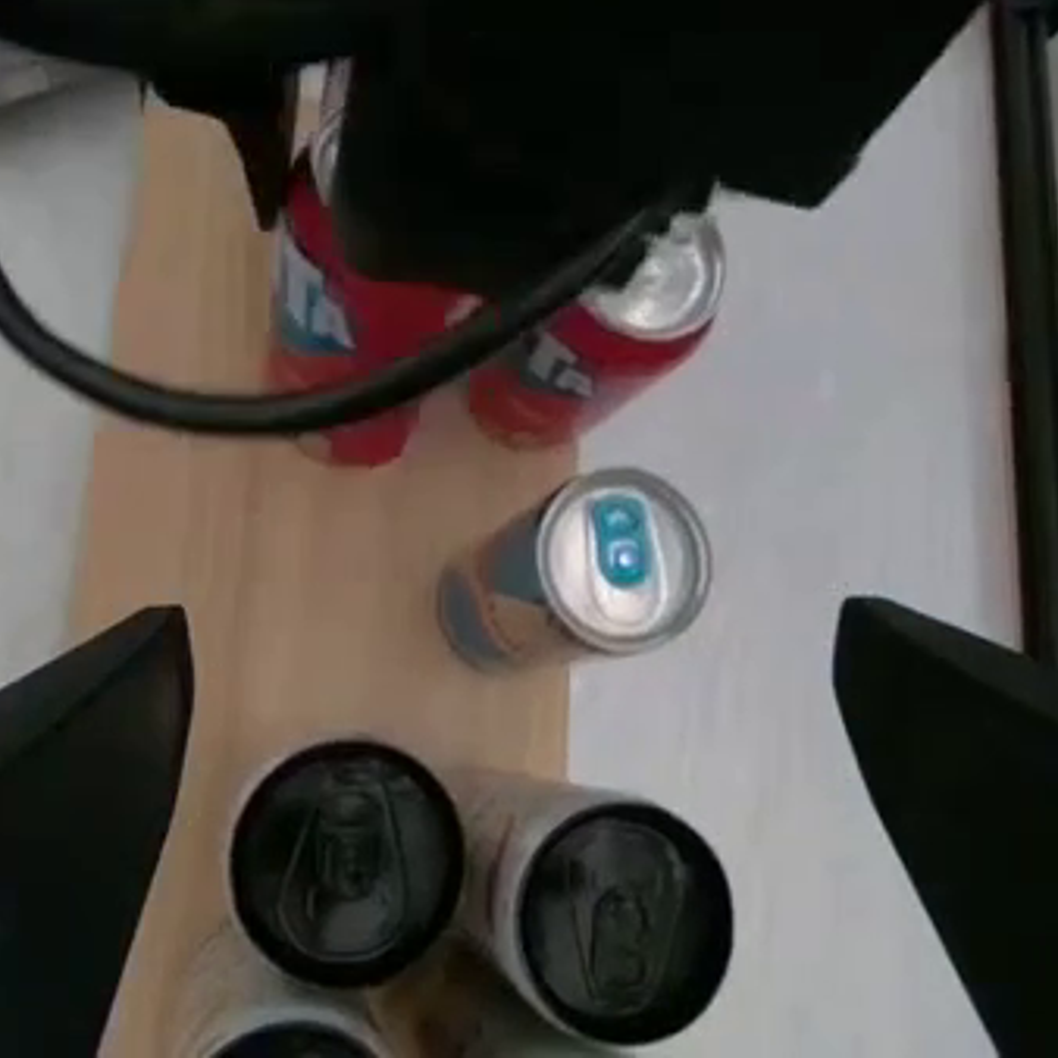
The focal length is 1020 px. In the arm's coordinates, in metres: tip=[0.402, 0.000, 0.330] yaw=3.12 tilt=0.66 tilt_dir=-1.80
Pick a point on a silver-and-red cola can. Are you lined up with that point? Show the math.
Silver-and-red cola can: at (624, 336)
Going straight down, the gripper lands at: (364, 733)
Offset right in the picture ≈ 0.079 m
Offset up in the picture ≈ 0.120 m
Picture right, in the arm's axes = (cos(yaw), sin(yaw)) = (cos(3.12), sin(3.12)) = (-1.000, 0.022)
Picture up, in the arm's axes = (-sin(yaw), cos(yaw)) = (-0.022, -1.000)
Move = offset right × picture right + offset up × picture up = 0.079 × (-1.000, 0.022) + 0.120 × (-0.022, -1.000) = (-0.082, -0.118) m
New position = tip + move = (0.402, 0.000) + (-0.082, -0.118) = (0.320, -0.118) m
Distance to move = √((-0.082)² + (-0.118)²) = 0.144 m
Lined up (within 0.02 m)? 0.144 ≥ 0.02, so no
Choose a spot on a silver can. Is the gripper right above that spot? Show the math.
Silver can: at (583, 583)
Going straight down, the gripper lands at: (364, 733)
Offset right in the picture ≈ 0.061 m
Offset up in the picture ≈ 0.041 m
Picture right, in the arm's axes = (cos(yaw), sin(yaw)) = (cos(3.12), sin(3.12)) = (-1.000, 0.022)
Picture up, in the arm's axes = (-sin(yaw), cos(yaw)) = (-0.022, -1.000)
Move = offset right × picture right + offset up × picture up = 0.061 × (-1.000, 0.022) + 0.041 × (-0.022, -1.000) = (-0.062, -0.040) m
New position = tip + move = (0.402, 0.000) + (-0.062, -0.040) = (0.340, -0.040) m
Distance to move = √((-0.062)² + (-0.040)²) = 0.074 m
Lined up (within 0.02 m)? 0.074 ≥ 0.02, so no
